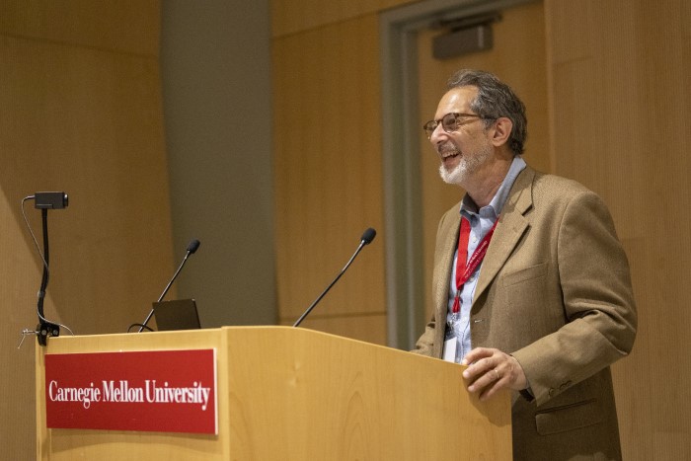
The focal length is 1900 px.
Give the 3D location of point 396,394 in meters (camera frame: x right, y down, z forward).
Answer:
(0.10, 0.33, 3.88)

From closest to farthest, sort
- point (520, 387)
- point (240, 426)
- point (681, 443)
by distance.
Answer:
point (240, 426) → point (520, 387) → point (681, 443)

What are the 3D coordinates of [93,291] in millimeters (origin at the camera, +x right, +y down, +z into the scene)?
(-1249, 303, 9406)

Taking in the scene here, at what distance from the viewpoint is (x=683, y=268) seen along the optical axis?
7.71 metres

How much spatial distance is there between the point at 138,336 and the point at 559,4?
506cm

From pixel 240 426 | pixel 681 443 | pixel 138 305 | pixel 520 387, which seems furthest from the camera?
pixel 138 305

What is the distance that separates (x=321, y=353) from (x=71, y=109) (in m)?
5.91

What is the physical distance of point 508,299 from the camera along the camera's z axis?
4.84 m

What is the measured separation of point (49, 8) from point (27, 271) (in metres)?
1.37

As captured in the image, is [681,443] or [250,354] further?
[681,443]

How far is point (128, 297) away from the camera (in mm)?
9680

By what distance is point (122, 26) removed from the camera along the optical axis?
986 cm

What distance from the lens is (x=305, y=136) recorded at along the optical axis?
11.1m

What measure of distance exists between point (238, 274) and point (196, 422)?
7.39 metres

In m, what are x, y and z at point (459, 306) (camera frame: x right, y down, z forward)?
(0.32, 0.21, 5.25)

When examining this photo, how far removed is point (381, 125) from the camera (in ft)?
34.0

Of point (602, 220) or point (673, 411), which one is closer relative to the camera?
point (602, 220)

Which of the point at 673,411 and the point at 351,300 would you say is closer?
the point at 673,411

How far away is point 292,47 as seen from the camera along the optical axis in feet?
37.0

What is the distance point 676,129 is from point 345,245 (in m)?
3.15

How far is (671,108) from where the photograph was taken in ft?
25.7

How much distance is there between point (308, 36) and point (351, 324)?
178cm

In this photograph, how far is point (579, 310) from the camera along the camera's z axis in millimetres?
4742
